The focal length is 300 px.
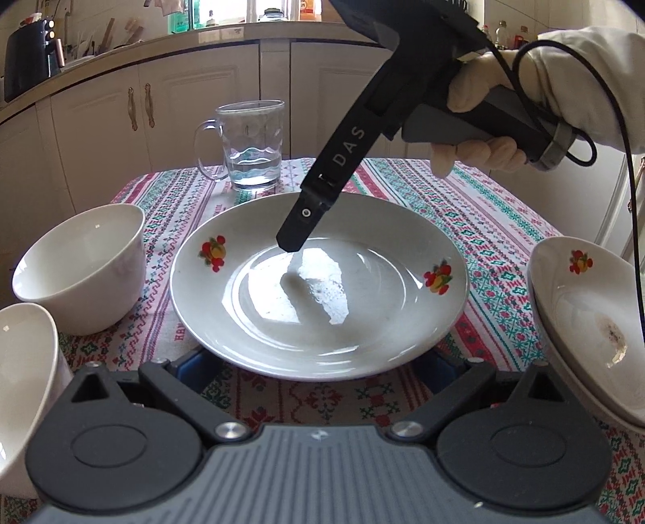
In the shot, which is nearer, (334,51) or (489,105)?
(489,105)

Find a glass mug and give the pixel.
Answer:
(250, 149)

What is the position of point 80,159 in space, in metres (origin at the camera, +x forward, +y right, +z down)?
(0.722, -0.806, -0.378)

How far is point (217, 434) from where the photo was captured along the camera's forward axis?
0.056 m

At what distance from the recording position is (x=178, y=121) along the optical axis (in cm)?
74.2

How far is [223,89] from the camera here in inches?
27.99

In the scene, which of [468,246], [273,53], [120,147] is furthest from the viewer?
[120,147]

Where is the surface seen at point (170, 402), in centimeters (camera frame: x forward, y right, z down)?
(6.9, -4.0, 3.5)

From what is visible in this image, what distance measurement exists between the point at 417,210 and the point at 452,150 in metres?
0.135

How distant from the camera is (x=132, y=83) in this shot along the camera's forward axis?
0.627 m

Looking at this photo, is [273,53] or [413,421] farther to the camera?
[273,53]

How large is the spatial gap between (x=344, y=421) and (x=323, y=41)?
0.889 meters

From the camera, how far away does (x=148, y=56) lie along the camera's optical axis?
0.571 metres

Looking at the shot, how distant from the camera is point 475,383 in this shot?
2.94 inches

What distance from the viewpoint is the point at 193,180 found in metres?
0.366

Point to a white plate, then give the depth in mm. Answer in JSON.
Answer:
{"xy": [383, 322], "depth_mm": 171}

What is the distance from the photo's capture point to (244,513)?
35 millimetres

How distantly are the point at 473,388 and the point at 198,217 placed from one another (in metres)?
0.280

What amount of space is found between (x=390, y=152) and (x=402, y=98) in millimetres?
861
